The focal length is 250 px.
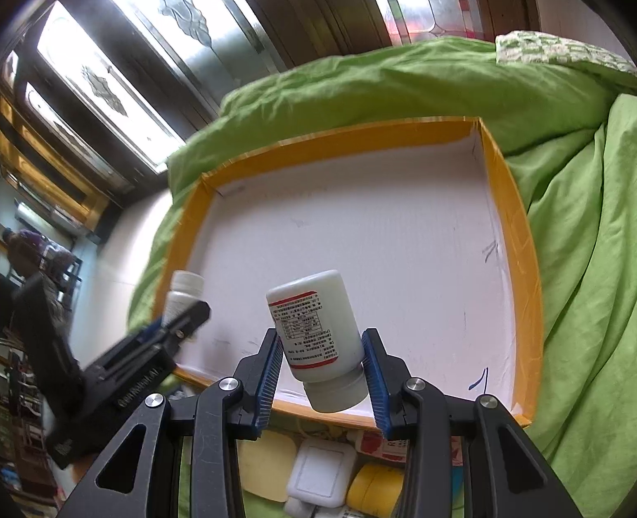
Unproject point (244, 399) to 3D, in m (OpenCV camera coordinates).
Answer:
(-0.024, 0.044, 0.069)

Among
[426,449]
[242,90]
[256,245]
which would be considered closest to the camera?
[426,449]

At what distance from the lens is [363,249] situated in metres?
0.20

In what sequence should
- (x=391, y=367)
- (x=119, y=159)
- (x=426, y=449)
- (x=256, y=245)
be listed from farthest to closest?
(x=119, y=159)
(x=256, y=245)
(x=391, y=367)
(x=426, y=449)

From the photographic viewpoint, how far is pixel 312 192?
24.5 centimetres

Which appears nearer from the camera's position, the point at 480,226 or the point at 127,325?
the point at 480,226

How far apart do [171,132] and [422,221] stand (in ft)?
5.04

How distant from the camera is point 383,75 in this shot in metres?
0.21

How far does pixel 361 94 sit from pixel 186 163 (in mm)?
270

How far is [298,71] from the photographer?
0.39 meters

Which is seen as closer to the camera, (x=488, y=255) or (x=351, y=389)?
(x=351, y=389)

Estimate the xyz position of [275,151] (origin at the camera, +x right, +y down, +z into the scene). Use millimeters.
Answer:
(-44, -111, 243)

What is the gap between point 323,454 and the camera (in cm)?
13.0

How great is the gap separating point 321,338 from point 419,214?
0.469 feet

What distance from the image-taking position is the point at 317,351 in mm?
94

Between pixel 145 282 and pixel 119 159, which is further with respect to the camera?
pixel 119 159

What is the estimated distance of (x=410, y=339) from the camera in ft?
0.52

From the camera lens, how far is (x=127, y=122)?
3.527 feet

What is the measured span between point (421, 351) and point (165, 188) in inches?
80.61

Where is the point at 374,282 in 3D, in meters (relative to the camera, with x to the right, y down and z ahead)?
(0.041, 0.017, 0.185)

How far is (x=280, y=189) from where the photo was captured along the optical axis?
26.5 centimetres

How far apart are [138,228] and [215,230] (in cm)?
181.8

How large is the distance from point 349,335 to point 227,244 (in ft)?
0.68
